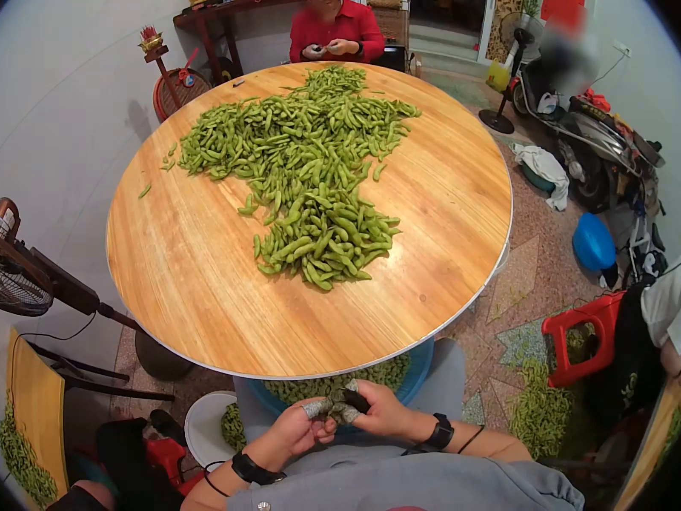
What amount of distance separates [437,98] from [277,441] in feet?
3.253

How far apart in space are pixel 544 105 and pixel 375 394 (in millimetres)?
2665

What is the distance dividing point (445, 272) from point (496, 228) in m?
0.169

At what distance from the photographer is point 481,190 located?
51.5 centimetres

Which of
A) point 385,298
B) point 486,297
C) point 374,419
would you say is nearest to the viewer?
point 374,419

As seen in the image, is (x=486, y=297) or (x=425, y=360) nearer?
(x=425, y=360)

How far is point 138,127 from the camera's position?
107.6cm

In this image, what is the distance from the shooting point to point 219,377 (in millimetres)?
1053

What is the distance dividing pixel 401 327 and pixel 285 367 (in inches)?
7.30

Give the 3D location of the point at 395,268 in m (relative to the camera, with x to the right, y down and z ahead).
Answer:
(0.094, 0.022, 0.435)

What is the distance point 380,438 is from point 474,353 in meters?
0.909

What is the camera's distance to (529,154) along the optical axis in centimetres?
145.4

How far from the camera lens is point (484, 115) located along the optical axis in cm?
214.8

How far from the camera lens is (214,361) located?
36.0cm

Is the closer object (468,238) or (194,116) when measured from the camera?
(468,238)

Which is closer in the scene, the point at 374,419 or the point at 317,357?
the point at 374,419

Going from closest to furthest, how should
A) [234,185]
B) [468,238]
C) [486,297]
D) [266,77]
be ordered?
[468,238]
[234,185]
[266,77]
[486,297]

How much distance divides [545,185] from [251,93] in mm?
1988

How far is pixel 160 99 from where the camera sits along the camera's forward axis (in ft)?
3.882

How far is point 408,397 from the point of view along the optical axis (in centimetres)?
47.2

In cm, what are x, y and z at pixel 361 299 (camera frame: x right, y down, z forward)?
(3.4, 7.0, 41.1)

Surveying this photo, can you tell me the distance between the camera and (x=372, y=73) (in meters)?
0.824

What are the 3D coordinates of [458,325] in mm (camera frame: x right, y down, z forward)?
(572, 339, 1140)
